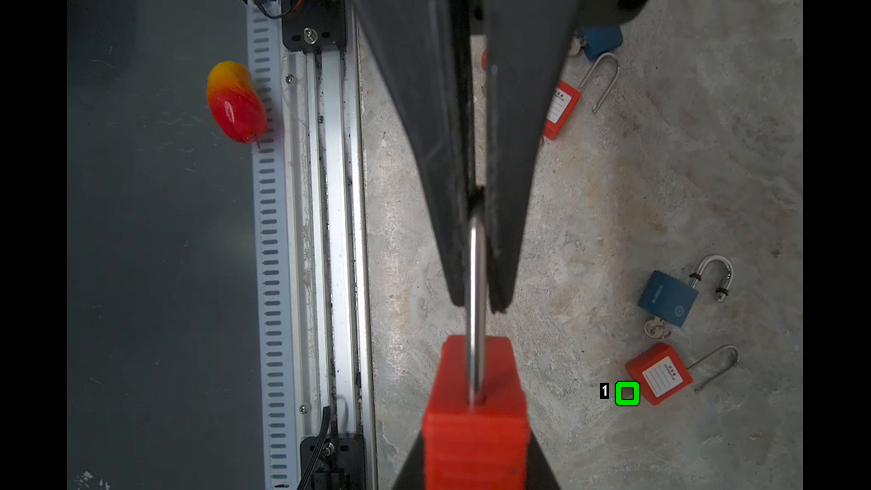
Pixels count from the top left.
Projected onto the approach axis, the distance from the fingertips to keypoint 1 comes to 0.145 m.
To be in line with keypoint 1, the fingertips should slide 0.165 m right.
